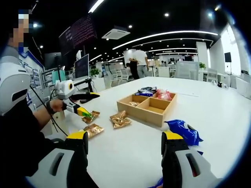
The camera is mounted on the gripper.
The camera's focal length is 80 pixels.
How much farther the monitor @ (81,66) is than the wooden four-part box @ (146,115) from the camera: 0.520 meters.
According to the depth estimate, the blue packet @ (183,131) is 0.149 meters from the camera.
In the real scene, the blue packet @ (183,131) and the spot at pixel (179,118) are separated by 0.103 meters, point to point.
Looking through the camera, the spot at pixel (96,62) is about 5.063 meters away.
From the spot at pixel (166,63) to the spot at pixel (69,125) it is 6.116 meters.
